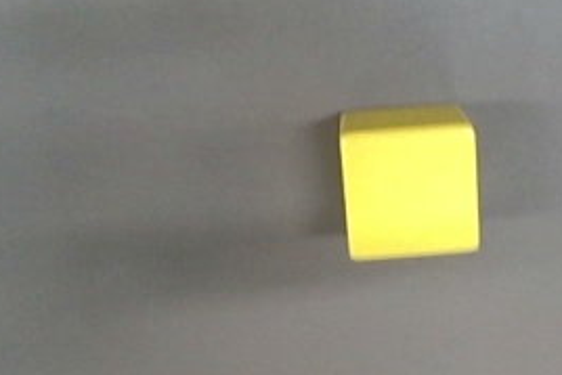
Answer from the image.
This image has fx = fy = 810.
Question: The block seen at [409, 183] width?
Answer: About 2.0 in.

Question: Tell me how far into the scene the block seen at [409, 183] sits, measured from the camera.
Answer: The block seen at [409, 183] sits about 11.7 in away.

